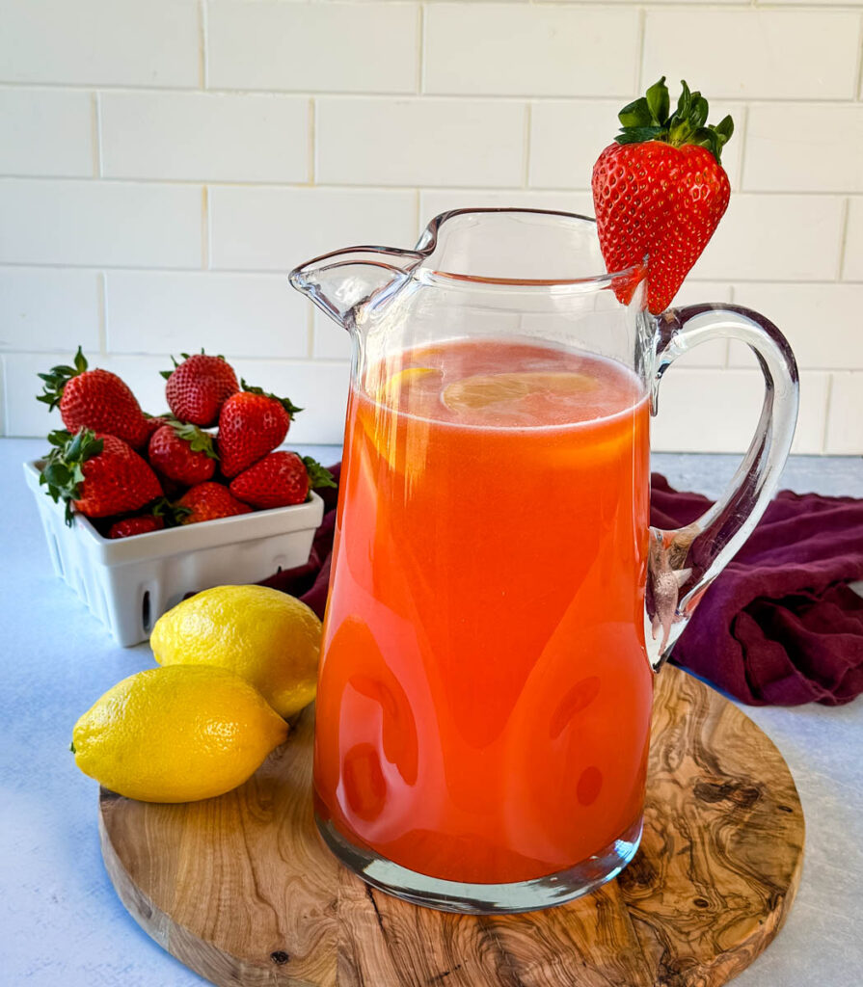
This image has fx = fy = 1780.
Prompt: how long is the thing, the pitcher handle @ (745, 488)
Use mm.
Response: Roughly 135 mm at its longest.

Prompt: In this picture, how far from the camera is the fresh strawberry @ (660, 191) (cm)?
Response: Its depth is about 59.4 cm.

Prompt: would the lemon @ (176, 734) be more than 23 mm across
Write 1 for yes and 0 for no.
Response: 1

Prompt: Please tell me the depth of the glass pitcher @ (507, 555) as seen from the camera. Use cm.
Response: It's 60.0 cm away.

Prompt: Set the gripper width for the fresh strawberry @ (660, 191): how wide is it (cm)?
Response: Just about 4.6 cm.

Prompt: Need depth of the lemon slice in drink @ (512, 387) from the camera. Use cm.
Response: 61.0 cm or so.

